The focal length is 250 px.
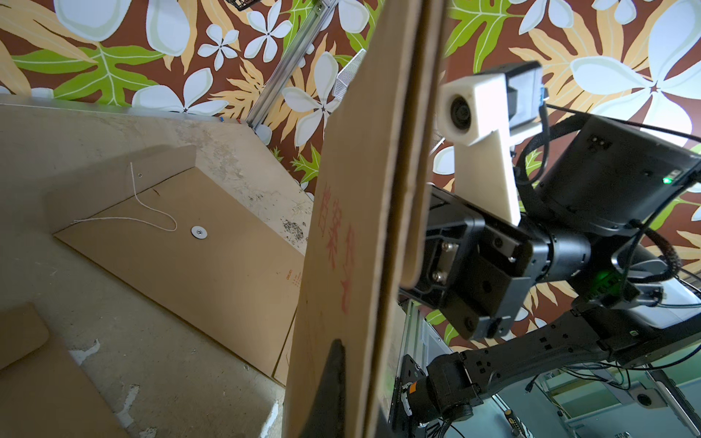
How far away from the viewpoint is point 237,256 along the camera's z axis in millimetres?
424

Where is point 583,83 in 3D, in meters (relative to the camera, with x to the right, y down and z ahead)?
(0.492, -0.258, 0.511)

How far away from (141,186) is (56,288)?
169 mm

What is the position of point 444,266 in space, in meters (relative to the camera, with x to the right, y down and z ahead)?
(0.062, 0.031, 0.159)

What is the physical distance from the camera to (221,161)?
550 millimetres

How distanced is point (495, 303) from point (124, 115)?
613mm

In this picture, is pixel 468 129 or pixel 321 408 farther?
pixel 468 129

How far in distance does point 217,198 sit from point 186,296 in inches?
7.80

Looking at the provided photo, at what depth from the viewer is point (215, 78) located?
58.9 cm

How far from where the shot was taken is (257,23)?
561 millimetres

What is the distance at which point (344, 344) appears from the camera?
78mm

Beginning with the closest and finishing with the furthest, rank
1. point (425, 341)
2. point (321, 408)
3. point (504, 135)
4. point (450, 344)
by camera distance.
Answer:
point (321, 408) → point (504, 135) → point (425, 341) → point (450, 344)

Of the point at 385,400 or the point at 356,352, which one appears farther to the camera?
the point at 385,400

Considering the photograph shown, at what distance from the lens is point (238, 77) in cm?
63.8

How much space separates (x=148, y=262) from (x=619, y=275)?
489mm

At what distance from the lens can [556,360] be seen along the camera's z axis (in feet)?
1.219

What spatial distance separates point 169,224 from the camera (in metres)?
0.374
